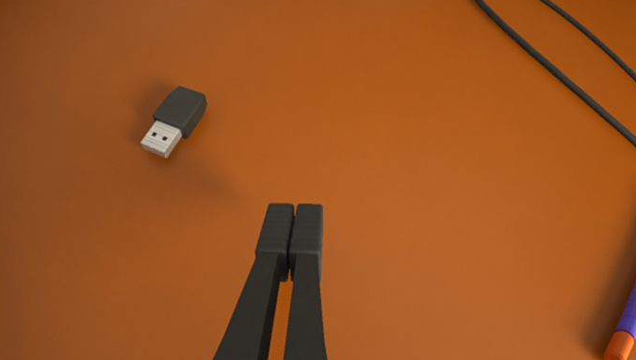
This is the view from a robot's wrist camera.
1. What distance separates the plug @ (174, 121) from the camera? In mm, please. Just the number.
136
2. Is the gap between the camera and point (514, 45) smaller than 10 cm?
No
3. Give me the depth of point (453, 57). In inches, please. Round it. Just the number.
7
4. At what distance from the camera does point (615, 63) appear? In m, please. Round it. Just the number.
0.22
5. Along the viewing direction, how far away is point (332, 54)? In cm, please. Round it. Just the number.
17
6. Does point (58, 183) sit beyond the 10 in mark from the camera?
No
